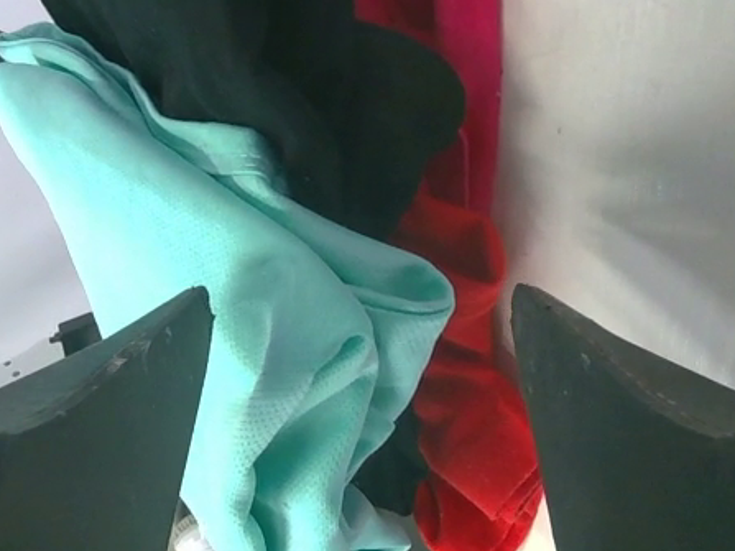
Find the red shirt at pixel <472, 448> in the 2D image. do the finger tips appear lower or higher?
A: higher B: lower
A: higher
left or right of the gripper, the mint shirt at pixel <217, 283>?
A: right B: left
B: left
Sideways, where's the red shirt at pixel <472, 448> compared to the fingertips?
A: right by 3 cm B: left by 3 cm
A: right by 3 cm
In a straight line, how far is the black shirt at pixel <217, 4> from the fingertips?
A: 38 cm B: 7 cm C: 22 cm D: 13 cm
B: 7 cm
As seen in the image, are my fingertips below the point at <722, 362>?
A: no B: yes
A: no
